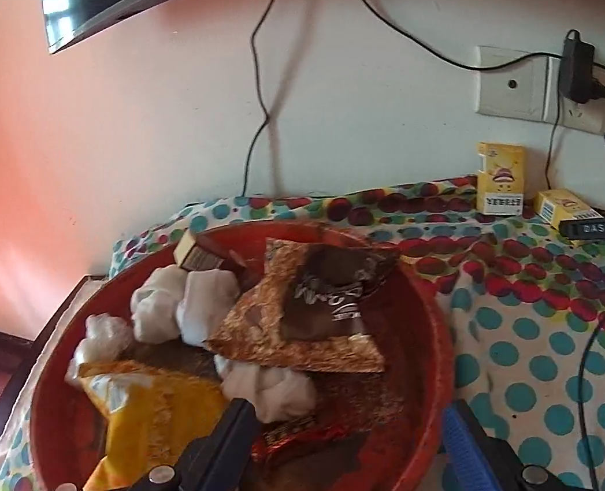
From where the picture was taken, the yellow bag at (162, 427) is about 6.2 in away.
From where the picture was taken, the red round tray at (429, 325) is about 8.4 in away.
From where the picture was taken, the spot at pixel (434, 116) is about 14.9 in away.
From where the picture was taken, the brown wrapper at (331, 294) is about 8.9 in away.
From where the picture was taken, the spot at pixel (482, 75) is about 12.9 in away.
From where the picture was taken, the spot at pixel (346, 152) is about 17.1 in away.
